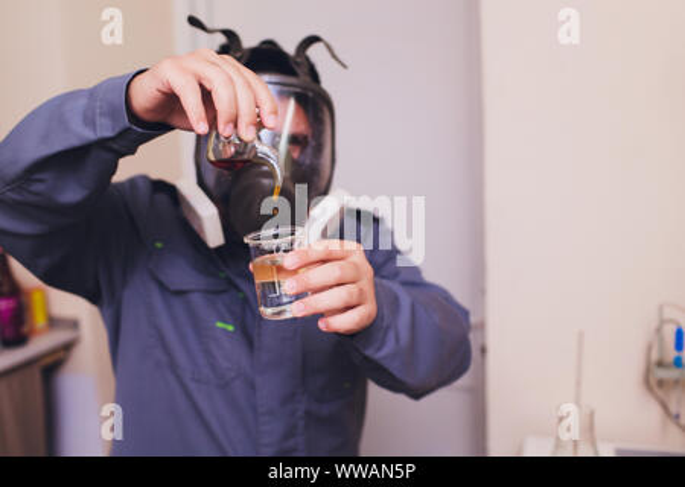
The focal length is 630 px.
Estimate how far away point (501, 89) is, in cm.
106.4
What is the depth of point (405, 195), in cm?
139.1
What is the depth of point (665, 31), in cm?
96.7
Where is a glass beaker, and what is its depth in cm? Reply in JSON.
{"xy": [274, 268], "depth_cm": 66.0}
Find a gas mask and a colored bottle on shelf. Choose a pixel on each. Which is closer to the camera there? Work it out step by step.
Gas mask: at (274, 146), depth ≈ 86.2 cm
Colored bottle on shelf: at (38, 311), depth ≈ 128.5 cm
Compare the depths: 86.2 < 128.5
Closer: gas mask
